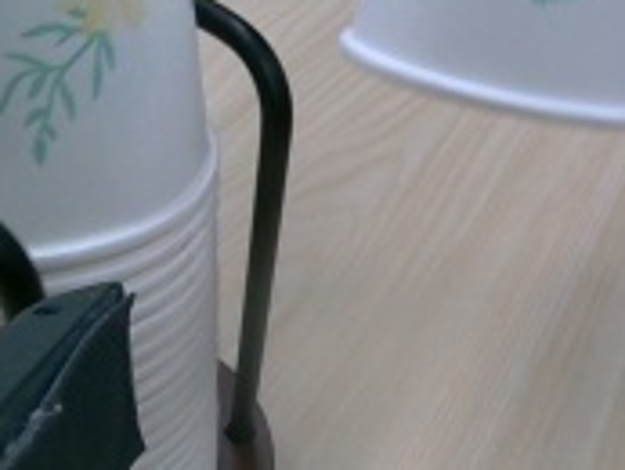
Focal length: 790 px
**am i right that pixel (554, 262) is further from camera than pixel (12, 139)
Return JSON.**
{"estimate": true}

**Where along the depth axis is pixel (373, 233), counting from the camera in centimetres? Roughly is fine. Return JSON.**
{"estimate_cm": 33}

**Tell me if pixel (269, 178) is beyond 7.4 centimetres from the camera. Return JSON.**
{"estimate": true}

